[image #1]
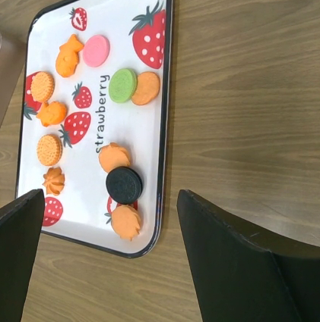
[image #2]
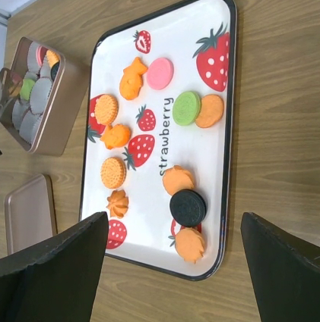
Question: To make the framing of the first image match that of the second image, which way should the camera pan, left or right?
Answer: left

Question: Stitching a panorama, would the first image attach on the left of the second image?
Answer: no

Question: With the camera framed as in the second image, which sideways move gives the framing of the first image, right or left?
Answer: right

